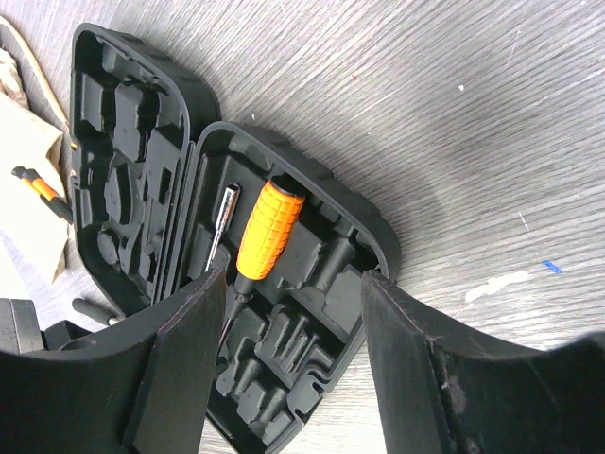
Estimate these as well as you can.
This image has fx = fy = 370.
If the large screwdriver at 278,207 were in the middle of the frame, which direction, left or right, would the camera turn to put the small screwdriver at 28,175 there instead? left
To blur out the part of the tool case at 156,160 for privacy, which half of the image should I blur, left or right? left
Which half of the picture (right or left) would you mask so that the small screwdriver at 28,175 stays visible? right
